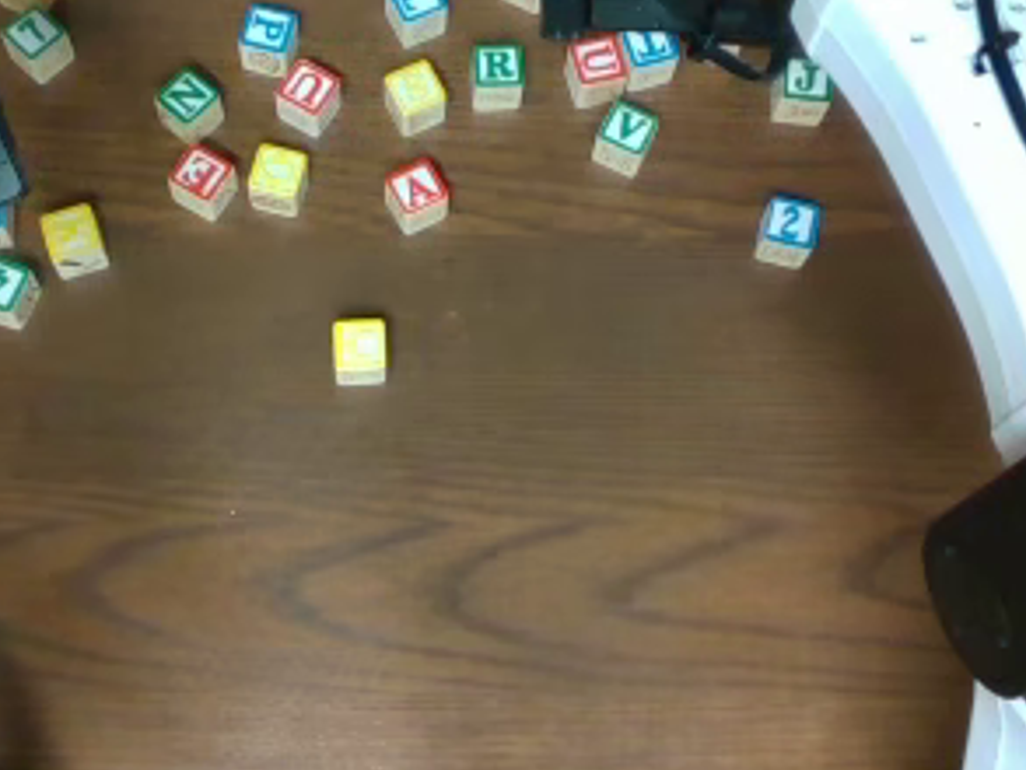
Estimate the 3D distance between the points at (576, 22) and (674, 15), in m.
0.048
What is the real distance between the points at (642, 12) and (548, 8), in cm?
4.6
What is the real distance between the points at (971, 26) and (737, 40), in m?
0.218
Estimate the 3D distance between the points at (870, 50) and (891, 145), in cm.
3.4
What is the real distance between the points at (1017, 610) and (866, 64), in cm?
18.2
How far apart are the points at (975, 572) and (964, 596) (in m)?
0.018
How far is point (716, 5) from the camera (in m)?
0.667
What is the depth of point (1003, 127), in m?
0.496
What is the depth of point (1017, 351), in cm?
48.9
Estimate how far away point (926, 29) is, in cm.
50.9
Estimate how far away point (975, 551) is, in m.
0.517
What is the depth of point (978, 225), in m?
0.495
